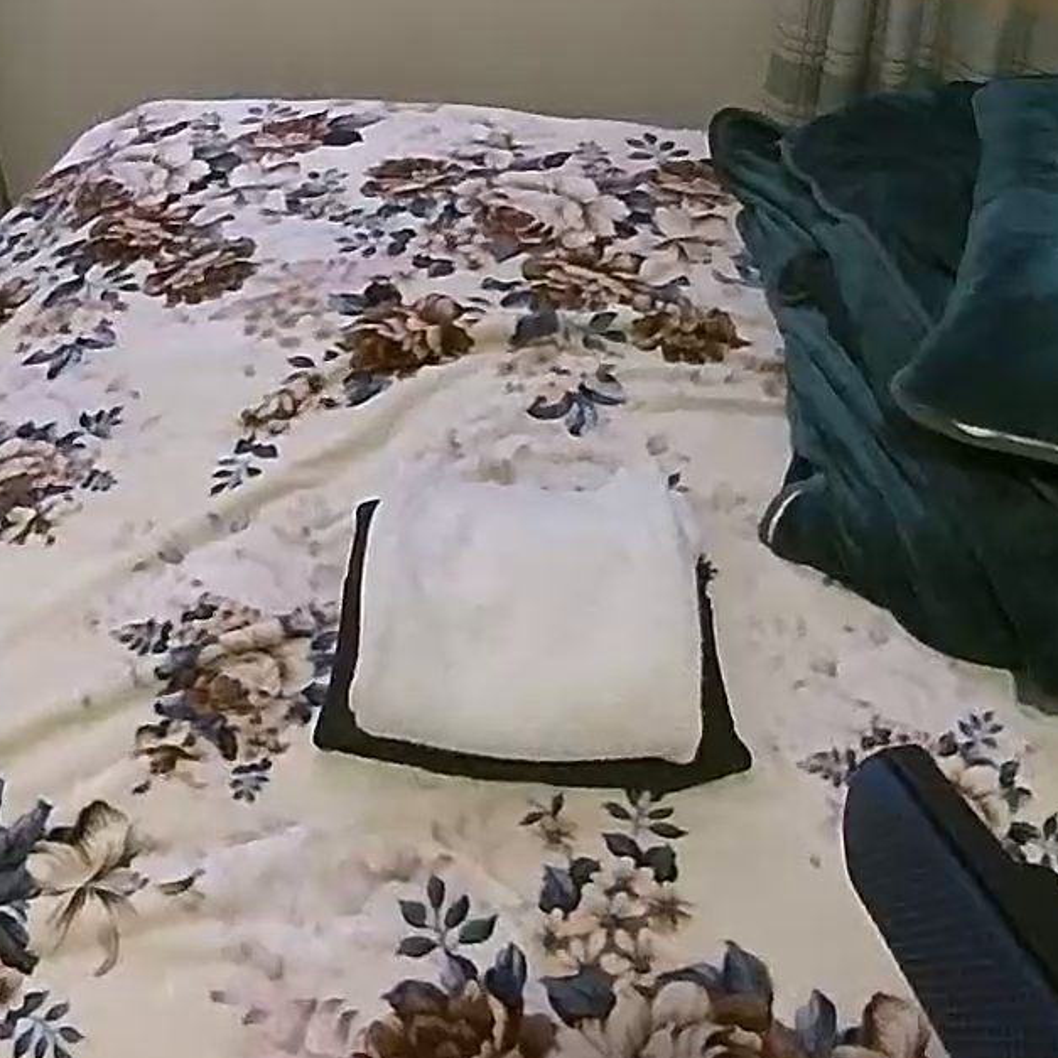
When the folded black garment located at (719,734) is moved to the folded white garment located at (529,616), does it go right or left in the photo?
Answer: left
Does the folded white garment located at (529,616) measure under 0.12 m across?
Answer: No
